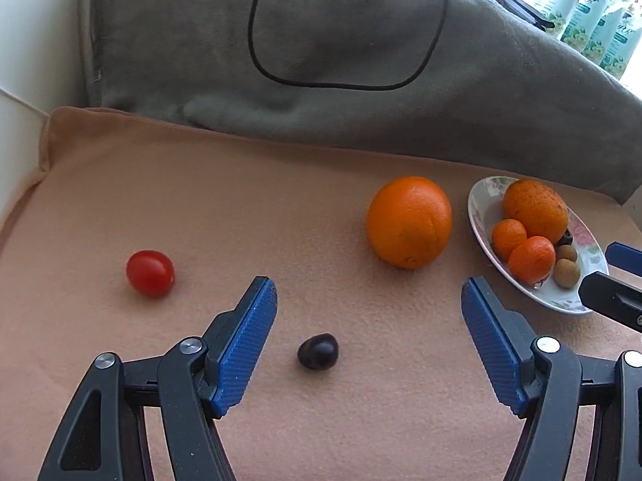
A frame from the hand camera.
What width must the gripper clear to close on the orange at (408,215)? Round it. Tell me briefly.
My estimate is 0.06 m.

How much distance lies between the orange at (408,215) and the plate at (487,195), point to point? Round it. Tell me briefly.
Close to 0.14 m.

The beige cloth or the plate: which one is nearer the camera? Tell me briefly.
That's the beige cloth.

Work out how far the beige cloth at (400,437) is from the red tomato at (150,272). Round it. Tell me briefly.
0.18 m or so.

